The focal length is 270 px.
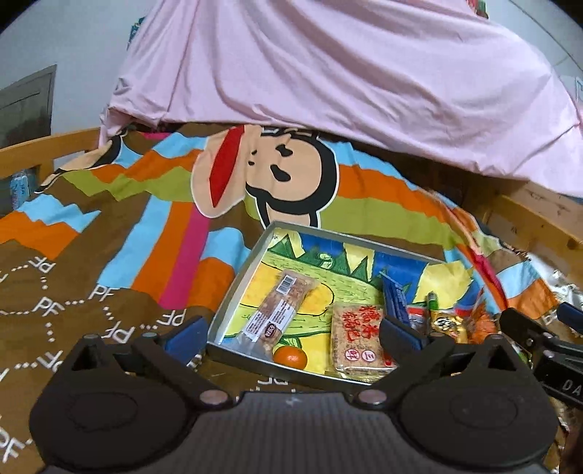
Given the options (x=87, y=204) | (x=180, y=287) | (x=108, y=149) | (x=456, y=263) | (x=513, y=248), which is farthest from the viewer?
(x=108, y=149)

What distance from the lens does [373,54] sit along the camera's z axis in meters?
0.514

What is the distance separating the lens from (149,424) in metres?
0.044

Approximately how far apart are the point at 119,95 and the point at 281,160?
1.660 feet

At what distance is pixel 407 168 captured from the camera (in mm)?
681

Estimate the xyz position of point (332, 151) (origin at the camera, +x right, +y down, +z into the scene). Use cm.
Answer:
(8.7, -22.6, 56.6)

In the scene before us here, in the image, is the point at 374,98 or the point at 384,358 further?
the point at 374,98

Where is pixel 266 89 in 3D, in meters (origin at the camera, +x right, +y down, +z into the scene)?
(-0.071, -0.424, 0.604)

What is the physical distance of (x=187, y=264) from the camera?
34.0cm

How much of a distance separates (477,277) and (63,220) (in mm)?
667

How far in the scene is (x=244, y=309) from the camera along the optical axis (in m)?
0.326

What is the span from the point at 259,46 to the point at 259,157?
404 millimetres

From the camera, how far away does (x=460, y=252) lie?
468mm

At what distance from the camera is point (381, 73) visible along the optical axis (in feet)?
1.714

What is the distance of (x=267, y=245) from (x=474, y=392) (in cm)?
39.3

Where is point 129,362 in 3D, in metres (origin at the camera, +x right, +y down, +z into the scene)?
(-0.060, 0.040, 0.079)

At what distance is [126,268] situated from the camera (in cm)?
29.7

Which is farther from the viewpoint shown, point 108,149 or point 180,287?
point 108,149

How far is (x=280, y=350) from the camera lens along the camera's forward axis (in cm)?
25.5

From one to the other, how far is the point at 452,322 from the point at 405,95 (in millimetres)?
525

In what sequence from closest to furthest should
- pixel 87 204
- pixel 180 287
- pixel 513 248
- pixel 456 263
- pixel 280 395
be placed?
pixel 280 395 → pixel 180 287 → pixel 87 204 → pixel 456 263 → pixel 513 248

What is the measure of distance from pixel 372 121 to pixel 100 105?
3.439 ft

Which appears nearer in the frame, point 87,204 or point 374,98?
point 87,204
